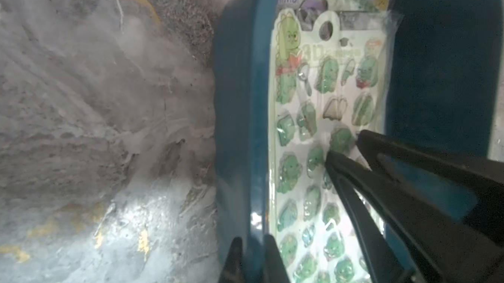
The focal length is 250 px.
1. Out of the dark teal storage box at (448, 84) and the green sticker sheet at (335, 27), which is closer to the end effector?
the green sticker sheet
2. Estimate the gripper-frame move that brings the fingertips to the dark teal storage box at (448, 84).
right by 11.6 cm, then up by 3.0 cm, then forward by 7.6 cm
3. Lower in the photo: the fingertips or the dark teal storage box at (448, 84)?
the fingertips
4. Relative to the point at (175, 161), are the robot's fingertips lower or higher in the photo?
lower
